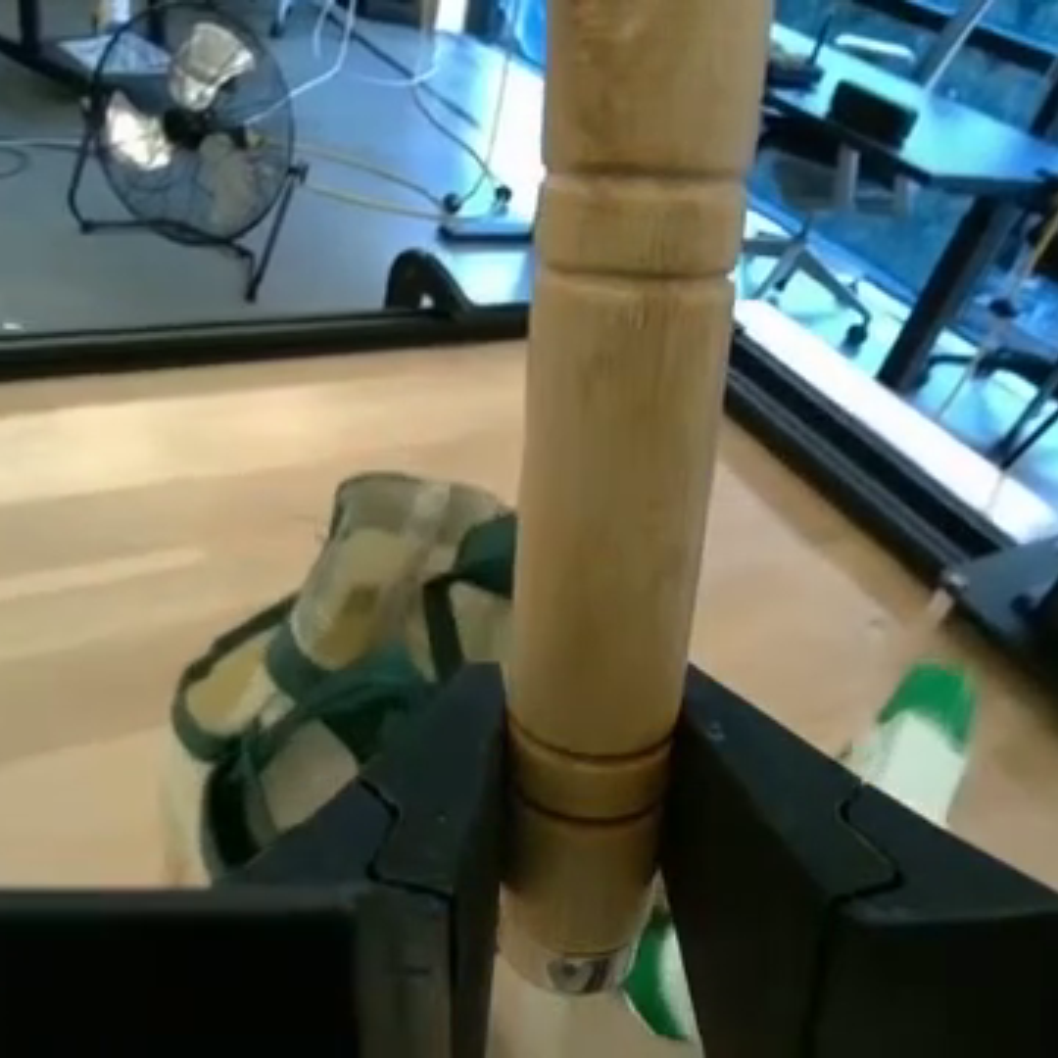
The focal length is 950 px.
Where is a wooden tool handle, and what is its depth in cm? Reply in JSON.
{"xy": [656, 60], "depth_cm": 6.5}
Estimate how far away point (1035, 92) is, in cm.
299.7
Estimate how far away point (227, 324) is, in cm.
55.9
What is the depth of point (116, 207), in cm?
263.9
